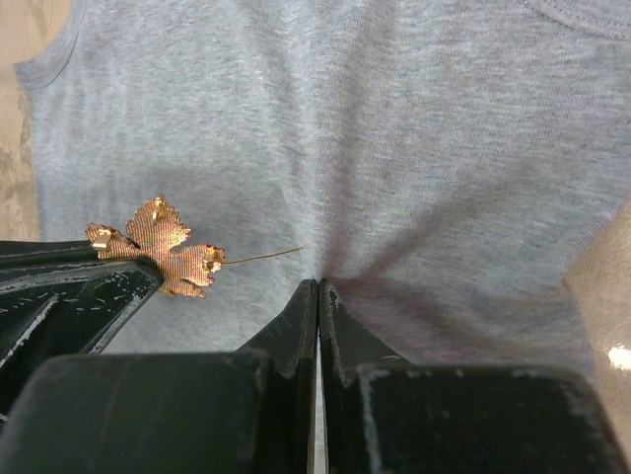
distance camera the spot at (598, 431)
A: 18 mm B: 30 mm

B

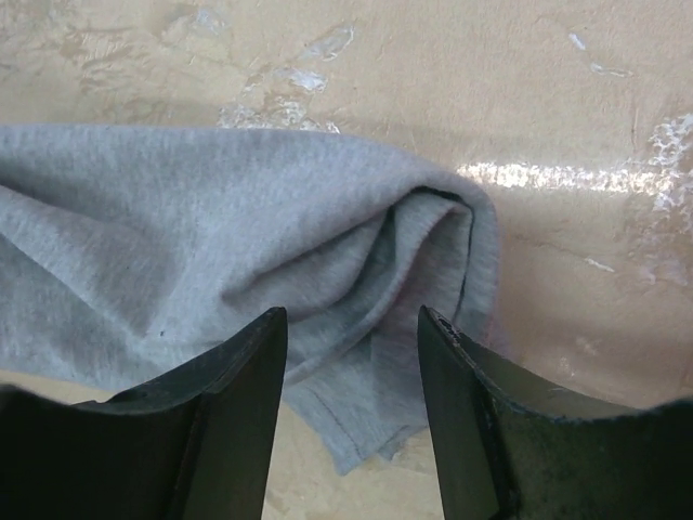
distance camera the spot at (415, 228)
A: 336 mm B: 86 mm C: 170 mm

C

